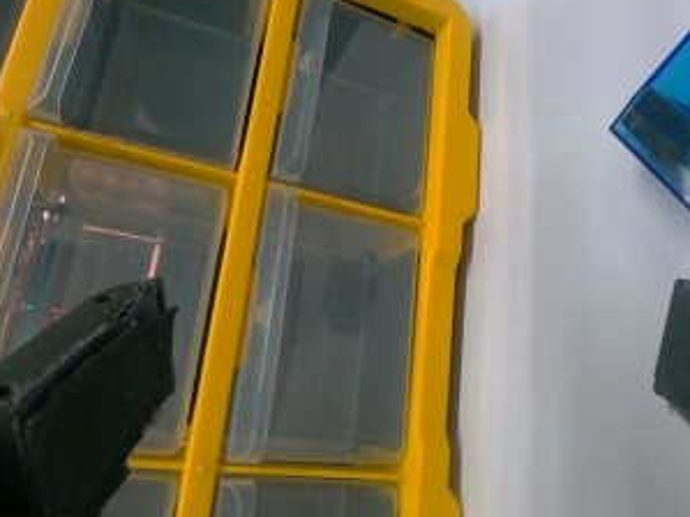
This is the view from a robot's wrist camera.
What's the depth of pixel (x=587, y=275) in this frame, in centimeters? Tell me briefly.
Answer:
From the viewpoint of this photo, pixel (x=587, y=275) is 17.8 cm away.
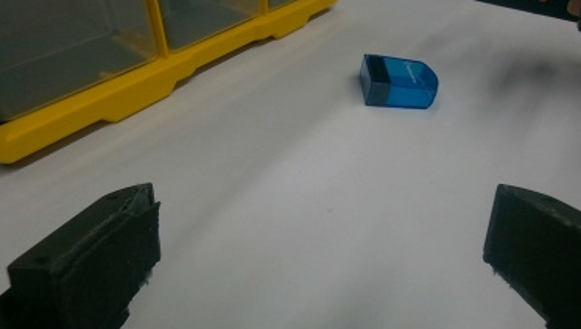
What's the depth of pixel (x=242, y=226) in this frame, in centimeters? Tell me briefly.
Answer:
From the viewpoint of this photo, pixel (x=242, y=226) is 18.7 cm away.
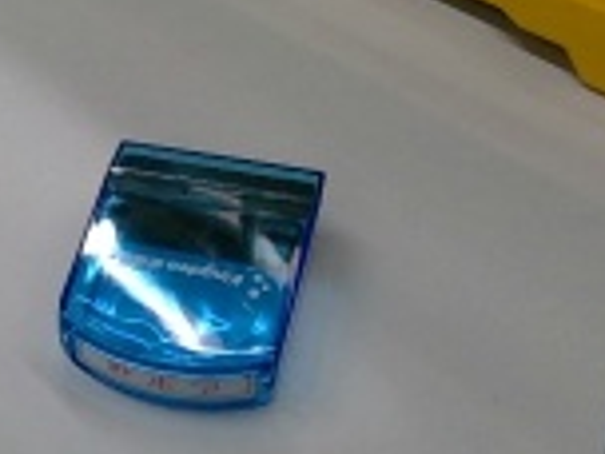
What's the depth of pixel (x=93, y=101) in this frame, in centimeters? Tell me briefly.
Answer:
From the viewpoint of this photo, pixel (x=93, y=101) is 25.3 cm away.
